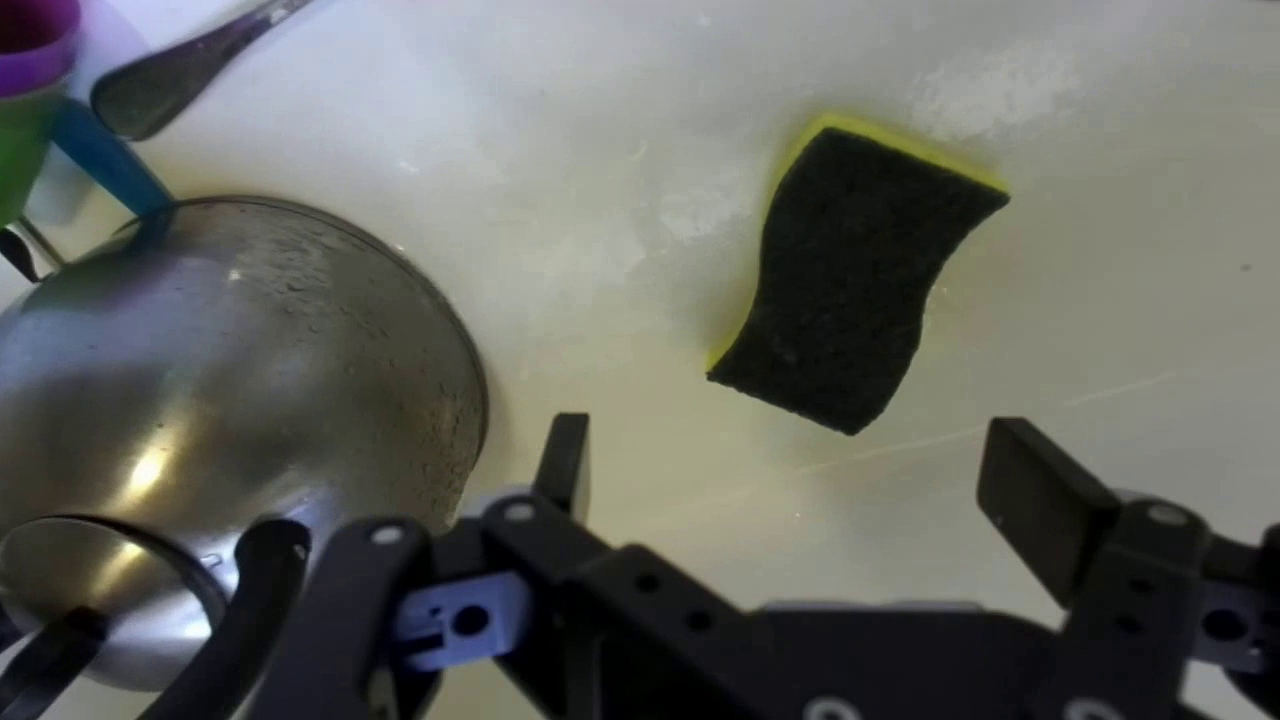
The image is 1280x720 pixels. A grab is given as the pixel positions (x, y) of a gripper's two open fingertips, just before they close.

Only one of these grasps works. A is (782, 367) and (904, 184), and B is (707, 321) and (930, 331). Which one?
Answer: B

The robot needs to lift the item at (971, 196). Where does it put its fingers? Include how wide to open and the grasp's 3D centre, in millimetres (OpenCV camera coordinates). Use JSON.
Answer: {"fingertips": [[729, 250], [945, 316]], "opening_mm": 90, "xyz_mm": [76, -31, 290]}

